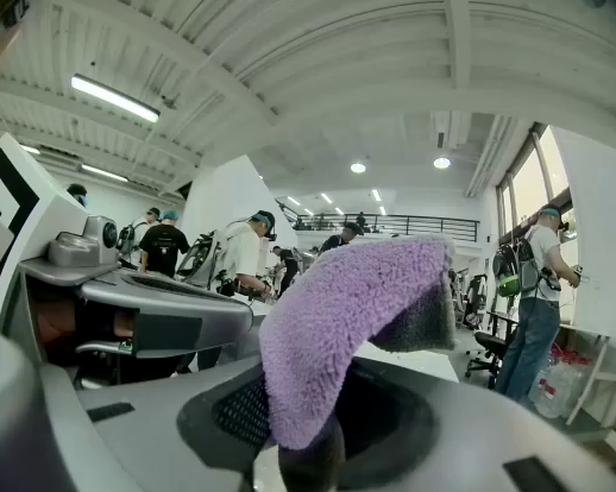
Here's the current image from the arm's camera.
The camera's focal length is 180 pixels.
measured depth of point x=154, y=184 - 13 feet.
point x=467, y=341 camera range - 8 feet.
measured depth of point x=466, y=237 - 15 feet.
